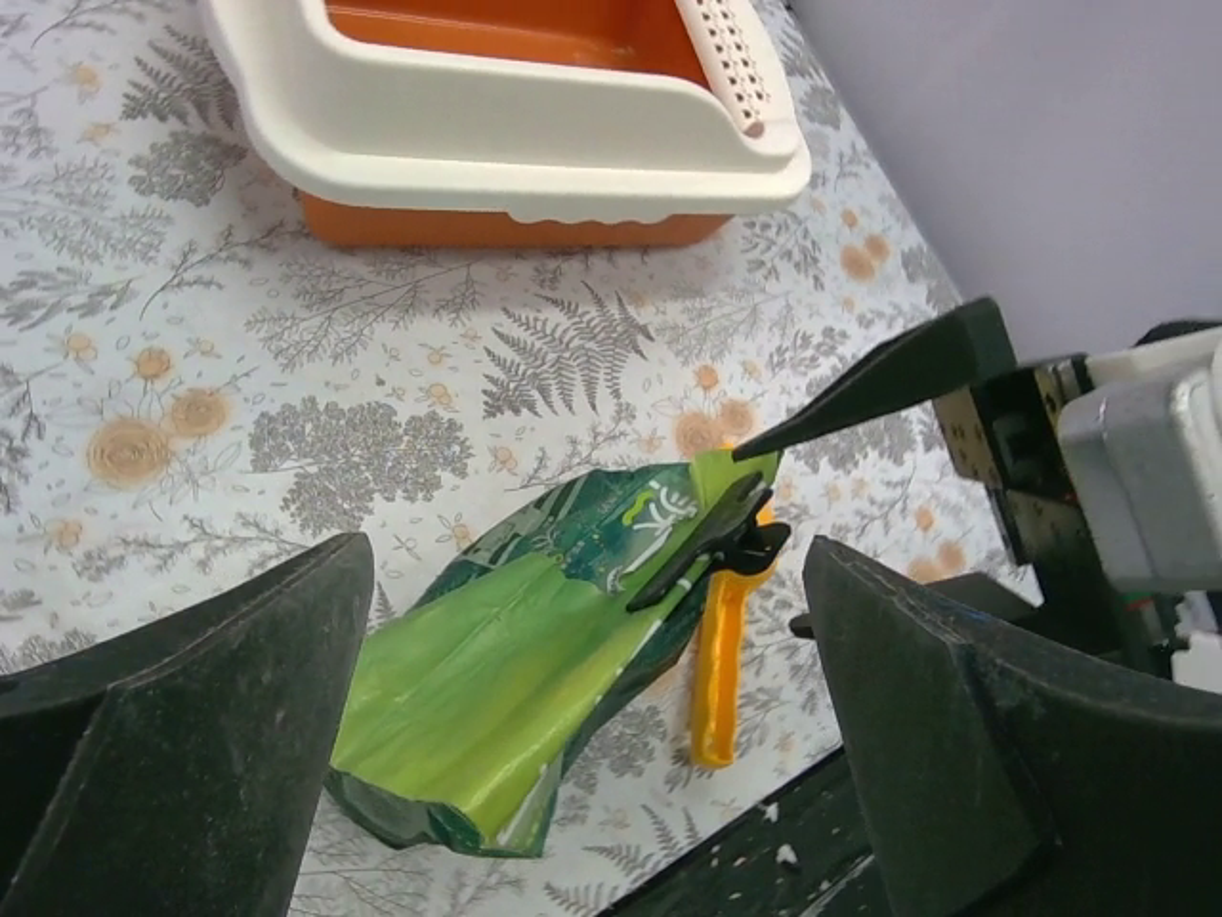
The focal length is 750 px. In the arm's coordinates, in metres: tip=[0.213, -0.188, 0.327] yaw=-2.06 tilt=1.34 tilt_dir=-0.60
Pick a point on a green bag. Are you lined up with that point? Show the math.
Green bag: pixel (482, 692)
Spot straight below the gripper: (419, 671)
Error right in the image ≈ 0.017 m
Error up in the image ≈ -0.009 m
Image right, in the arm's axes = (cos(yaw), sin(yaw)) = (cos(-2.06), sin(-2.06)) = (-0.470, -0.883)
Image up, in the arm's axes = (-sin(yaw), cos(yaw)) = (0.883, -0.470)
Move = error right × image right + error up × image up = 0.017 × (-0.470, -0.883) + (-0.009) × (0.883, -0.470) = (-0.016, -0.011) m
Goal = tip + move = (0.213, -0.188) + (-0.016, -0.011) = (0.197, -0.199) m
Length of the move = √((-0.016)² + (-0.011)²) = 0.019 m
Lined up (within 0.02 m)? 0.019 < 0.02, so yes
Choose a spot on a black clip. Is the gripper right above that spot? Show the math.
Black clip: pixel (739, 545)
Spot straight below the gripper: (419, 671)
Error right in the image ≈ 0.115 m
Error up in the image ≈ 0.052 m
Image right, in the arm's axes = (cos(yaw), sin(yaw)) = (cos(-2.06), sin(-2.06)) = (-0.470, -0.883)
Image up, in the arm's axes = (-sin(yaw), cos(yaw)) = (0.883, -0.470)
Move = error right × image right + error up × image up = 0.115 × (-0.470, -0.883) + 0.052 × (0.883, -0.470) = (-0.008, -0.126) m
Goal = tip + move = (0.213, -0.188) + (-0.008, -0.126) = (0.205, -0.314) m
Length of the move = √((-0.008)² + (-0.126)²) = 0.126 m
Lined up (within 0.02 m)? 0.126 ≥ 0.02, so no
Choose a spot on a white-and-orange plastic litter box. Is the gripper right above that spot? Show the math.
White-and-orange plastic litter box: pixel (426, 123)
Spot straight below the gripper: (419, 671)
Error right in the image ≈ -0.023 m
Error up in the image ≈ 0.282 m
Image right, in the arm's axes = (cos(yaw), sin(yaw)) = (cos(-2.06), sin(-2.06)) = (-0.470, -0.883)
Image up, in the arm's axes = (-sin(yaw), cos(yaw)) = (0.883, -0.470)
Move = error right × image right + error up × image up = -0.023 × (-0.470, -0.883) + 0.282 × (0.883, -0.470) = (0.260, -0.112) m
Goal = tip + move = (0.213, -0.188) + (0.260, -0.112) = (0.473, -0.300) m
Length of the move = √(0.260² + (-0.112)²) = 0.283 m
Lined up (within 0.02 m)? 0.283 ≥ 0.02, so no
